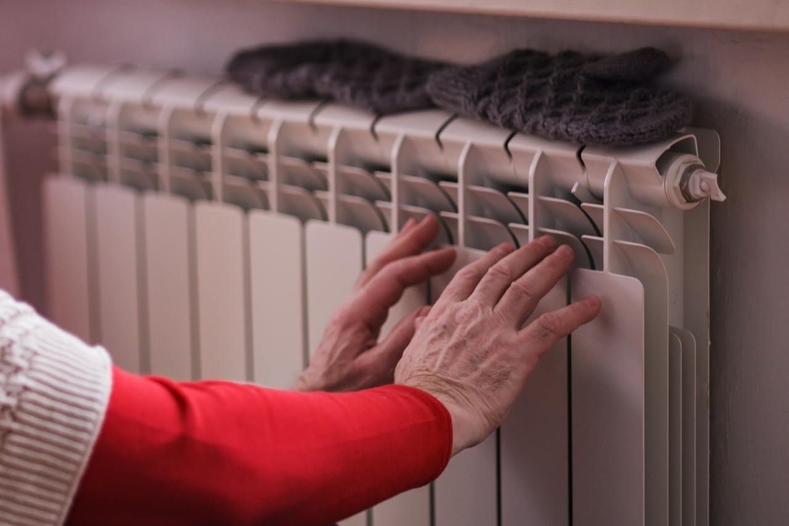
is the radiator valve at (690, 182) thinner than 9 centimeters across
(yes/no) Yes.
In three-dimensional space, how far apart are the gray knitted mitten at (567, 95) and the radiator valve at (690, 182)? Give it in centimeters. Roughly 13.7 centimeters.
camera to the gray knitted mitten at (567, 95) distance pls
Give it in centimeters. Roughly 113.3 centimeters.
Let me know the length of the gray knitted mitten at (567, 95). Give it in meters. Roughly 0.229 meters.
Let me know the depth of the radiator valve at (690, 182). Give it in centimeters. Roughly 107.1 centimeters.
